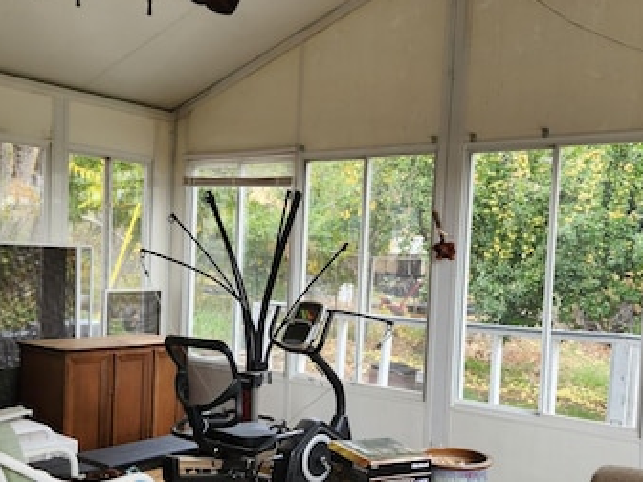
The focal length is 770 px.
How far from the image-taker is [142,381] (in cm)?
555

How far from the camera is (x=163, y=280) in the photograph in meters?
6.32

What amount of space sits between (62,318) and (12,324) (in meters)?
0.37

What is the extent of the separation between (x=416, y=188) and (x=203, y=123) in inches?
81.0

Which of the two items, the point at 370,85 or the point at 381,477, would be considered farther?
the point at 370,85

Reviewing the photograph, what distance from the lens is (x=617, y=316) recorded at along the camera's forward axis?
4208 millimetres

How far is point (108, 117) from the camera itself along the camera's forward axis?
19.3 ft

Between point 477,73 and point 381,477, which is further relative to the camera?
point 477,73

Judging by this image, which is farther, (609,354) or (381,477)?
(609,354)

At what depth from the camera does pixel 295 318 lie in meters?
4.51

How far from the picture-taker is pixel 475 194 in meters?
4.75

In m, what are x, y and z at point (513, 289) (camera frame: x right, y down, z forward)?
(1.15, 0.30, 4.58)

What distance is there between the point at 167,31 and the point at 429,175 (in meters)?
1.99

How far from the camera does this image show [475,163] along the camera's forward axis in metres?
4.77

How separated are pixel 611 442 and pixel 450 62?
243 cm

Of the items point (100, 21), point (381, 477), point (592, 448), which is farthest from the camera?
point (100, 21)

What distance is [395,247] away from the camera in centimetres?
511

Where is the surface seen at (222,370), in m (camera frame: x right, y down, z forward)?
(-0.77, 1.01, 5.94)

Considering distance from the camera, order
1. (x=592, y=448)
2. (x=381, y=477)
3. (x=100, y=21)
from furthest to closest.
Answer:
(x=100, y=21) → (x=592, y=448) → (x=381, y=477)

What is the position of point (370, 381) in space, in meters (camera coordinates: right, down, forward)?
(0.33, 0.96, 5.16)

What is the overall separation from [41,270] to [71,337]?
1.80 ft

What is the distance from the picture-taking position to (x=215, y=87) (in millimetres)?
6106

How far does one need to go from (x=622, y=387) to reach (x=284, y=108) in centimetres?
304
